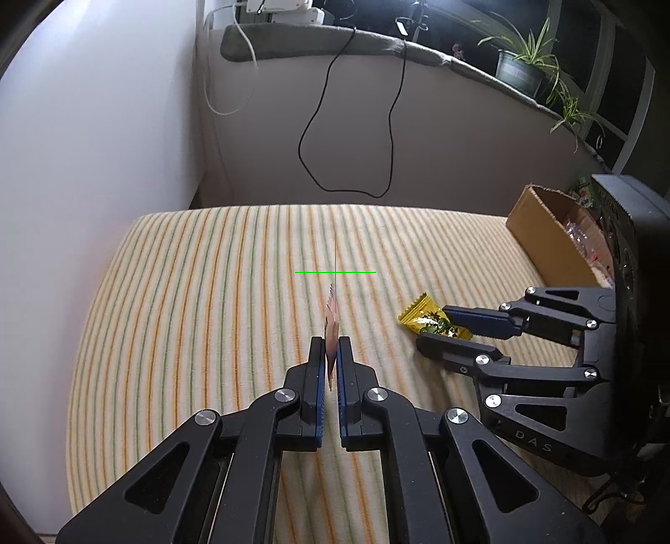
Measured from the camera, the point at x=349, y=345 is 11 centimeters away.
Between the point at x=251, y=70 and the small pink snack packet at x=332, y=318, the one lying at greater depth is the point at x=251, y=70.
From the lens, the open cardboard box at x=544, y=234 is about 20 centimeters away.
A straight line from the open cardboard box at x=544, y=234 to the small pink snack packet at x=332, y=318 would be 26 centimeters long.
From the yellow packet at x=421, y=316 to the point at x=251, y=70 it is 47 centimeters.
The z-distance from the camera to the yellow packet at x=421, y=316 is 16 centimeters.
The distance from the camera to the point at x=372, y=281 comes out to 18 centimeters.
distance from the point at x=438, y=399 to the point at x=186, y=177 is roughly 47 centimeters
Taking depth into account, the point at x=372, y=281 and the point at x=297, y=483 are 14 centimeters apart.
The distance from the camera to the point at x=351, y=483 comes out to 10 centimeters.
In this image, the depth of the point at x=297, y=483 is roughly 10 centimeters.
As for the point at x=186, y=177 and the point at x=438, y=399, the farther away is the point at x=186, y=177.
